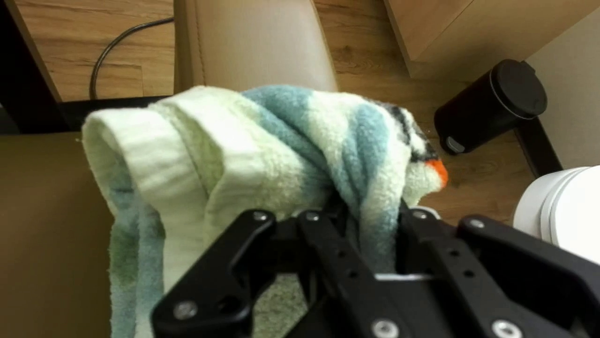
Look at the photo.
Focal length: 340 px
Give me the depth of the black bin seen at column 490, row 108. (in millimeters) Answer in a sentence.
The depth of the black bin seen at column 490, row 108 is 1091 mm.
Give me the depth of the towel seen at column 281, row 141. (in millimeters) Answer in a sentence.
The depth of the towel seen at column 281, row 141 is 150 mm.
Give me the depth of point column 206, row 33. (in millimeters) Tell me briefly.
The depth of point column 206, row 33 is 216 mm.
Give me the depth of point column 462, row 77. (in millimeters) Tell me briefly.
The depth of point column 462, row 77 is 1416 mm.
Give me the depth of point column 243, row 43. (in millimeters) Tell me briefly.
The depth of point column 243, row 43 is 218 mm.
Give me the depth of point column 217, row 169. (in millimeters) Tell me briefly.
The depth of point column 217, row 169 is 144 mm.
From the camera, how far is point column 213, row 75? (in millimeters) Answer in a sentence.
In camera coordinates, point column 213, row 75 has a depth of 206 mm.
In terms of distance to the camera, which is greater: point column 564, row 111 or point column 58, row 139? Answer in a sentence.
Of point column 564, row 111 and point column 58, row 139, the one farther from the camera is point column 564, row 111.
